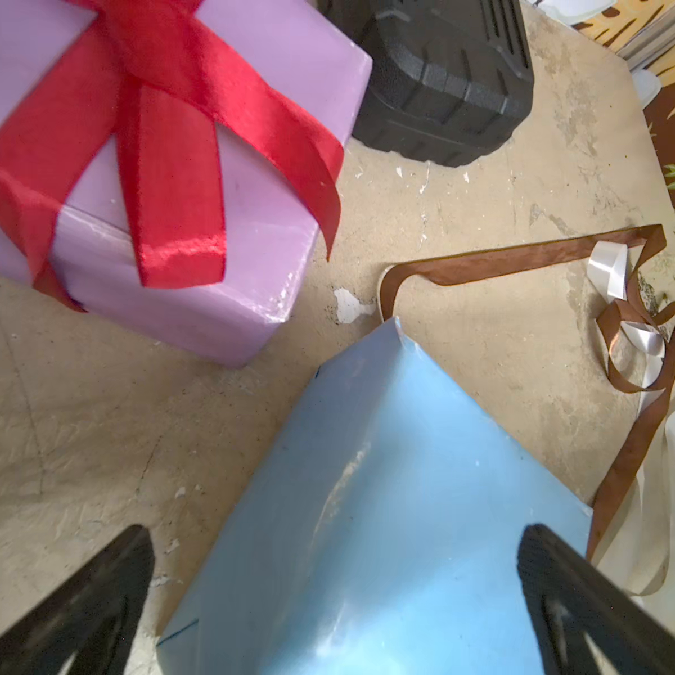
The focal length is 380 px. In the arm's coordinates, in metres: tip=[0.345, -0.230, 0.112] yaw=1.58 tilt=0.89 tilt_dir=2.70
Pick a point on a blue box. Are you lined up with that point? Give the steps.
Blue box: pixel (359, 497)
Where the gripper would land if it went straight down: (304, 532)
Offset right in the image ≈ 0.017 m
Offset up in the image ≈ 0.009 m
Image right, in the arm's axes = (cos(yaw), sin(yaw)) = (cos(1.58), sin(1.58)) = (-0.009, 1.000)
Image up, in the arm's axes = (-sin(yaw), cos(yaw)) = (-1.000, -0.009)
Move = offset right × image right + offset up × image up = 0.017 × (-0.009, 1.000) + 0.009 × (-1.000, -0.009) = (-0.009, 0.017) m
Target = tip + move = (0.345, -0.230) + (-0.009, 0.017) = (0.336, -0.213) m
Distance to move = √((-0.009)² + 0.017²) = 0.019 m
Lined up (within 0.02 m)? 0.019 < 0.02, so yes
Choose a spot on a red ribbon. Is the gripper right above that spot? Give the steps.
Red ribbon: pixel (178, 257)
Where the gripper would land if it went straight down: (304, 532)
Offset right in the image ≈ -0.046 m
Offset up in the image ≈ 0.065 m
Image right, in the arm's axes = (cos(yaw), sin(yaw)) = (cos(1.58), sin(1.58)) = (-0.009, 1.000)
Image up, in the arm's axes = (-sin(yaw), cos(yaw)) = (-1.000, -0.009)
Move = offset right × image right + offset up × image up = -0.046 × (-0.009, 1.000) + 0.065 × (-1.000, -0.009) = (-0.065, -0.047) m
Target = tip + move = (0.345, -0.230) + (-0.065, -0.047) = (0.280, -0.277) m
Distance to move = √((-0.065)² + (-0.047)²) = 0.080 m
Lined up (within 0.02 m)? 0.080 ≥ 0.02, so no
